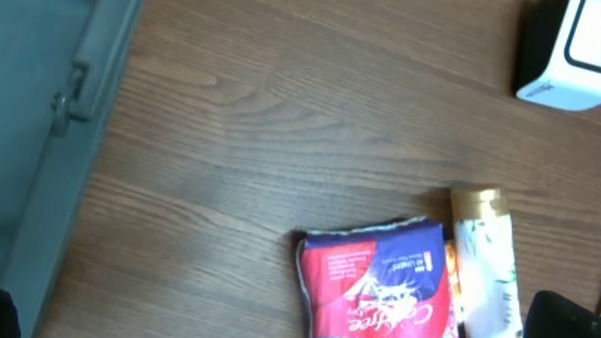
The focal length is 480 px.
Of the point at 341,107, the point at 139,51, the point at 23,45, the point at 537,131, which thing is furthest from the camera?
the point at 537,131

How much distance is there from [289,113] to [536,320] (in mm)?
395

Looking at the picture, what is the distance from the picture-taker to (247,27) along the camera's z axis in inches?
18.64

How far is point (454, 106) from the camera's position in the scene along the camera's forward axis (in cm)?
52.5

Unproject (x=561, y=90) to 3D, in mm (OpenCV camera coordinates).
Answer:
(265, -81, 510)

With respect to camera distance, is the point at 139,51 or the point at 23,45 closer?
the point at 23,45

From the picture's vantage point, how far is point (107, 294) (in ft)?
1.377

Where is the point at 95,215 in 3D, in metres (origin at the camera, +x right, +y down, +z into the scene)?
(-0.184, 0.041, 0.422)

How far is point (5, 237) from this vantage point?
37.9 cm

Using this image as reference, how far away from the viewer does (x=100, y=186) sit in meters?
0.425

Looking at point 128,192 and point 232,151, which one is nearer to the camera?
point 128,192

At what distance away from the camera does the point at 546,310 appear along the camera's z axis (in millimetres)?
90

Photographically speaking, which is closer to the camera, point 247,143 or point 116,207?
point 116,207

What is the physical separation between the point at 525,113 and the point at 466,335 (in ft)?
0.814

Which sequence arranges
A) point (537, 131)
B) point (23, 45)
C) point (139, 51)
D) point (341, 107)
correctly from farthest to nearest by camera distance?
point (537, 131), point (341, 107), point (139, 51), point (23, 45)

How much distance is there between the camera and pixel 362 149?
49.4 cm

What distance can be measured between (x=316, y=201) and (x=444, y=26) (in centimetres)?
24.0

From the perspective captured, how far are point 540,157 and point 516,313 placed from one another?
0.619ft

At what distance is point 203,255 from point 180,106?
141 millimetres

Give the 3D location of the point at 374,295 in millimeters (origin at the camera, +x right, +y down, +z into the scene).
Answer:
(61, 107, 421)

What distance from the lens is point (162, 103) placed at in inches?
17.55

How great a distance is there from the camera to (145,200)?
0.434 metres

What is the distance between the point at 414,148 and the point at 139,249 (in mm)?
290
